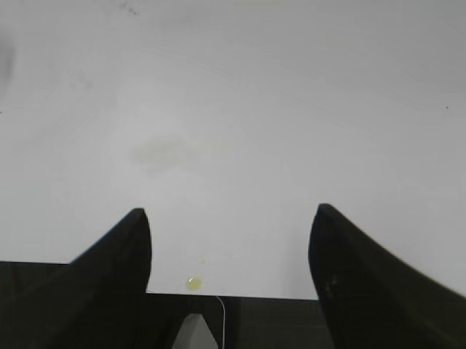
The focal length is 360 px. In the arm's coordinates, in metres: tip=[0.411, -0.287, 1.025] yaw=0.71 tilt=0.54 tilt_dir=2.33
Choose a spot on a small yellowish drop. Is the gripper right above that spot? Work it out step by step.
Small yellowish drop: pixel (193, 283)
Spot straight below the gripper: (235, 212)
Gap right in the image: about -0.042 m
Gap up in the image: about -0.068 m
Image right, in the arm's axes = (cos(yaw), sin(yaw)) = (cos(0.71), sin(0.71)) = (0.758, 0.652)
Image up, in the arm's axes = (-sin(yaw), cos(yaw)) = (-0.652, 0.758)
Move = gap right * image right + gap up * image up = -0.042 * (0.758, 0.652) + (-0.068) * (-0.652, 0.758) = (0.013, -0.079) m
Target = tip + move = (0.411, -0.287) + (0.013, -0.079) = (0.424, -0.366) m
Length of the move = sqrt(0.013^2 + (-0.079)^2) = 0.080 m
Lined up (within 0.02 m)? 0.080 >= 0.02, so no
